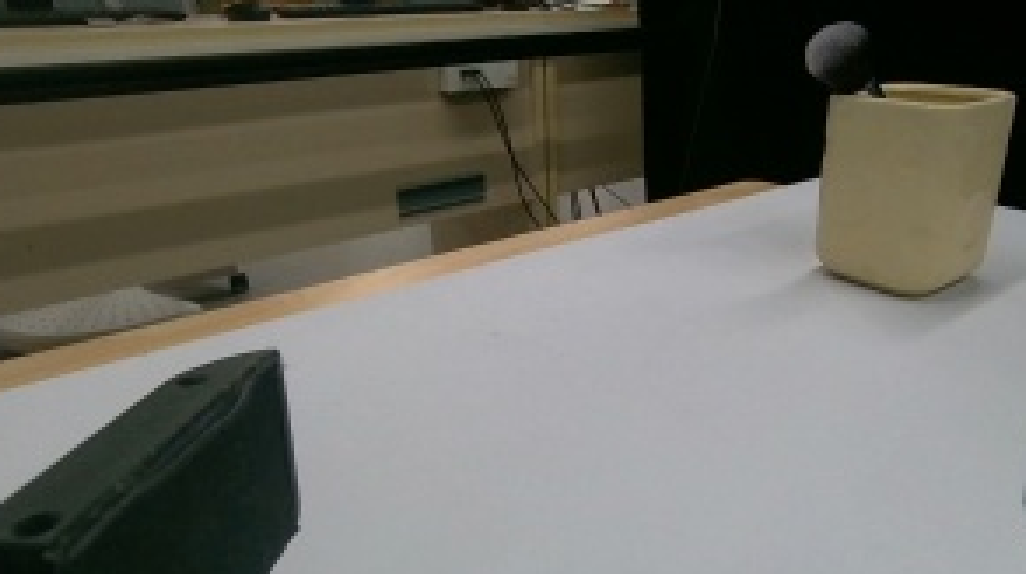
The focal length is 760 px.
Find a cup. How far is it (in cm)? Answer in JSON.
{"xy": [919, 141], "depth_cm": 39.7}
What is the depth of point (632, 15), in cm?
146.5
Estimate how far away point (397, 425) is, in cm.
32.1
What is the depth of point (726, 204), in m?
0.627
